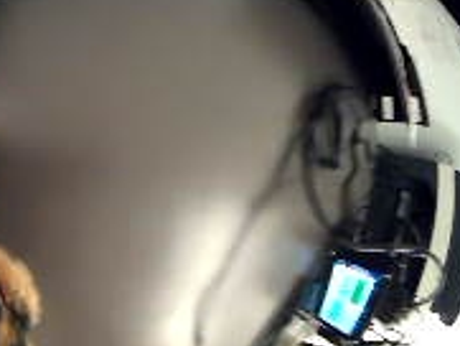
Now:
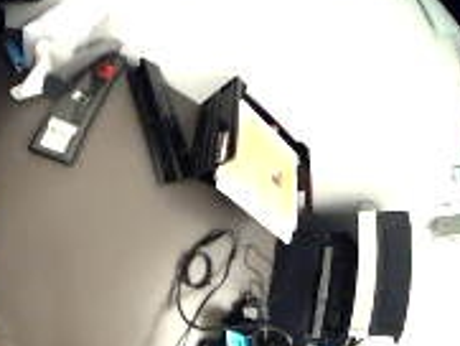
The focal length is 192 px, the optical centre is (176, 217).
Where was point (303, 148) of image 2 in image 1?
[407, 54]
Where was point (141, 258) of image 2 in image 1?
[242, 51]
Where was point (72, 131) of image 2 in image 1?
out of view
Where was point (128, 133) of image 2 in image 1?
out of view
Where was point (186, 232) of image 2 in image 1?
[310, 62]
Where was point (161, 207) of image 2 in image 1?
[271, 1]
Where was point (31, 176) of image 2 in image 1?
out of view
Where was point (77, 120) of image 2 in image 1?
out of view
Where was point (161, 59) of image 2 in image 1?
out of view
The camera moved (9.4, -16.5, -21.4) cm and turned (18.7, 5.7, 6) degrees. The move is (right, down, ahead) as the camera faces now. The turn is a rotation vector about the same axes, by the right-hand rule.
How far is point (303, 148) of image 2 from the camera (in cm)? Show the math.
Same point in image 1: (407, 54)
Lens distortion: too large to triangulate
Depth by eye ≈ 51.5 cm
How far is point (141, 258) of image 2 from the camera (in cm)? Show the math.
Same point in image 1: (242, 51)
Lens distortion: too large to triangulate
Depth by eye ≈ 36.4 cm
